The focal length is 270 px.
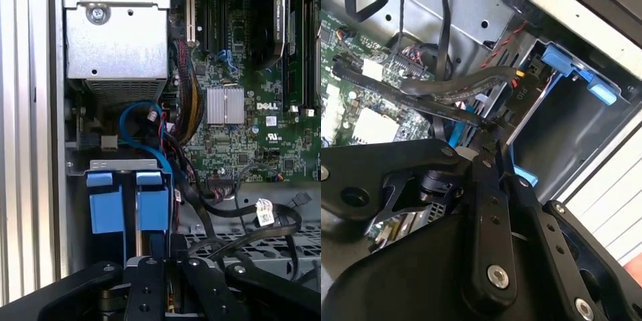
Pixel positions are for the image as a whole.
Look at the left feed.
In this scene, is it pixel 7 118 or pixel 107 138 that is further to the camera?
pixel 7 118

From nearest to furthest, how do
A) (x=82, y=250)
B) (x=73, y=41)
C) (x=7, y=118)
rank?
1. (x=73, y=41)
2. (x=82, y=250)
3. (x=7, y=118)

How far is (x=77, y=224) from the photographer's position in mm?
197

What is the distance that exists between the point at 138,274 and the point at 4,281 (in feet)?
0.980

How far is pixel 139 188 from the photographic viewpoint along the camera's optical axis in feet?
0.578

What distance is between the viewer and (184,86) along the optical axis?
23.4cm

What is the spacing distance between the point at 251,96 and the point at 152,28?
0.630 ft

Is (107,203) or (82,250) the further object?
(82,250)

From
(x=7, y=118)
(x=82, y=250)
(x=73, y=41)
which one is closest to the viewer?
(x=73, y=41)

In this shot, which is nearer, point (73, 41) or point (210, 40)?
point (73, 41)

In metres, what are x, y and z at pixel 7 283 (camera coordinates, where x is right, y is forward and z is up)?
(-0.190, 0.313, -0.152)

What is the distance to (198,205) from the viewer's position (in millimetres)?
211

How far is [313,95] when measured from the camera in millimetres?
325

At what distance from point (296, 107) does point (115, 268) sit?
0.937 feet

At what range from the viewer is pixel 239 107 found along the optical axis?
31.0 centimetres

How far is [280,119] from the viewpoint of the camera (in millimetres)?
327

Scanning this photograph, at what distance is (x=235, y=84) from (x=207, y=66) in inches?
1.52

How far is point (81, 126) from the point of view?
18.9 cm

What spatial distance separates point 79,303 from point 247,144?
275 mm

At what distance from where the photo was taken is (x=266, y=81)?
323 mm

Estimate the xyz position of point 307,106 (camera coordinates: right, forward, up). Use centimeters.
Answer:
(17.4, 32.0, 6.4)

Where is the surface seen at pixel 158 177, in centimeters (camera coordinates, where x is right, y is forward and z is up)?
(-0.1, 17.2, -1.1)

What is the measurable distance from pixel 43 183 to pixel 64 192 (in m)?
0.179
